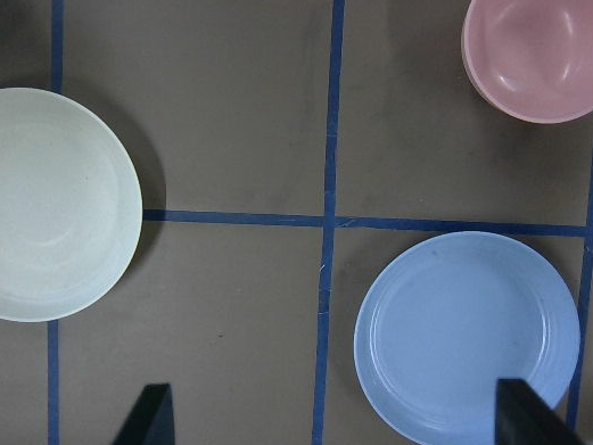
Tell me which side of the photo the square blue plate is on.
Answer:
The blue plate is round rather than square, and it is on the right side.
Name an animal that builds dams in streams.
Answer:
A beaver
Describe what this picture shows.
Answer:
A white dish, a light blue plate and a pink dish sit on a brownish-grey surface with a grid of dark blue lines, with dark gripper tips at the bottom edge.
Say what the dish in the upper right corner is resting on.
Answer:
The pink dish is resting on a brownish-grey surface marked with lines.
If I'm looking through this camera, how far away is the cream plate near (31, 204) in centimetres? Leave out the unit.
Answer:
46.9
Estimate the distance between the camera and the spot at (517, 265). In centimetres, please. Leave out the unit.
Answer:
47.9
